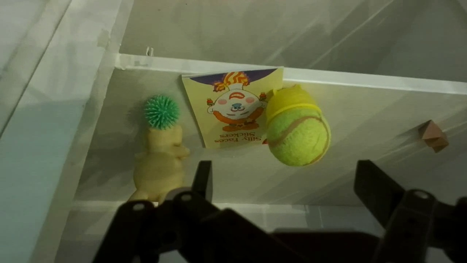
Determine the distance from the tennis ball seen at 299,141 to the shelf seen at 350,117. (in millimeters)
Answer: Roughly 131 millimeters.
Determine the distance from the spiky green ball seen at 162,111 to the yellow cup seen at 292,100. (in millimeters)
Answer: Roughly 133 millimeters.
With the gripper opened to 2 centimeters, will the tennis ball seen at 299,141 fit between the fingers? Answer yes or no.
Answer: No.
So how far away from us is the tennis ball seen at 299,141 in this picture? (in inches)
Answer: Roughly 9.8 inches.
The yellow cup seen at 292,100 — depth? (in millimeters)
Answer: Roughly 266 millimeters.
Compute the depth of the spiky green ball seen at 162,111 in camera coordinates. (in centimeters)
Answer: Roughly 27.8 centimeters.
